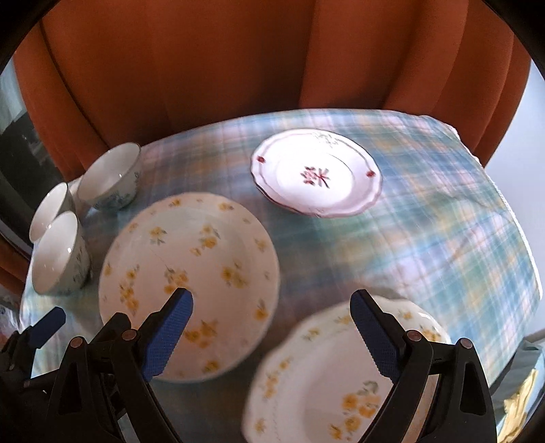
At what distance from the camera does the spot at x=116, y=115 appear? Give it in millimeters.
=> It's about 275 millimeters away.
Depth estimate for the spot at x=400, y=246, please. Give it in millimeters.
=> Somewhere near 230 millimeters.
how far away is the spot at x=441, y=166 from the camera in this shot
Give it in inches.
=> I'd say 12.4 inches.
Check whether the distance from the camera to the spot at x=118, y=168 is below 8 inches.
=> no
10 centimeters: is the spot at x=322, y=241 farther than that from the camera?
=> yes
